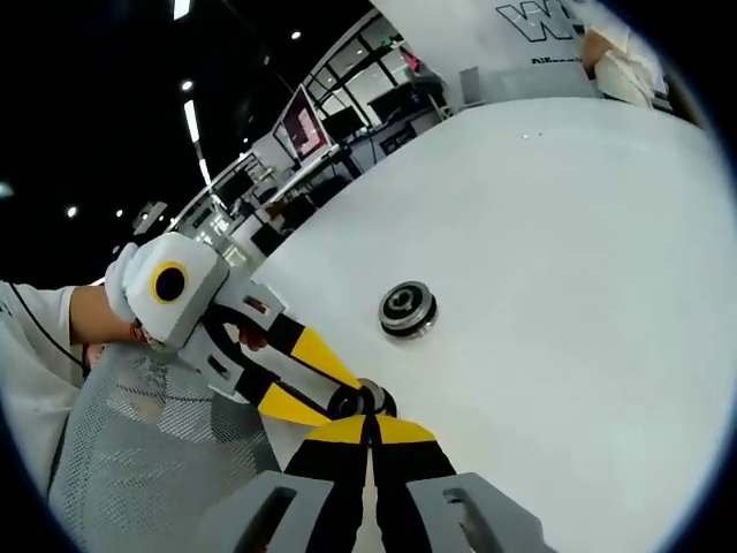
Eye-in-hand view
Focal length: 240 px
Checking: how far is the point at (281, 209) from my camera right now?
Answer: Approximately 352.0 cm.
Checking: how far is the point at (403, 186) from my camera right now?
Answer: Approximately 40.5 cm.
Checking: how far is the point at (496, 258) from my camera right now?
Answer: Approximately 17.7 cm.
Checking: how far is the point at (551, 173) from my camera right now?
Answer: Approximately 20.8 cm.
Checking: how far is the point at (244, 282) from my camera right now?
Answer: Approximately 16.2 cm.
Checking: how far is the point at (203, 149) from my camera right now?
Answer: Approximately 299.9 cm.
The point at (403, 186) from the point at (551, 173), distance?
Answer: I get 25.8 cm.
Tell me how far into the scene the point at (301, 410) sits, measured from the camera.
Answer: About 13.1 cm from the camera.
